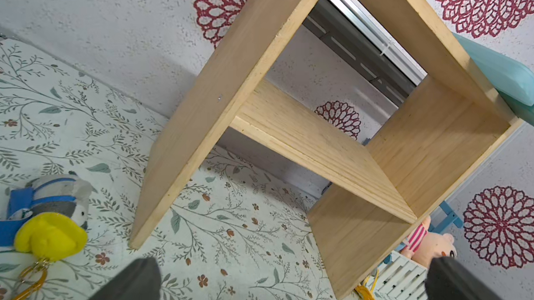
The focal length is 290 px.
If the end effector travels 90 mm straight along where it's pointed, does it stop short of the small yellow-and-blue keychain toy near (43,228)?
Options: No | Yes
Yes

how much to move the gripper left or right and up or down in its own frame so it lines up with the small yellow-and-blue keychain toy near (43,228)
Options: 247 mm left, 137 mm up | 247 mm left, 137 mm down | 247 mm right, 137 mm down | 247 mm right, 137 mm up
247 mm left, 137 mm down

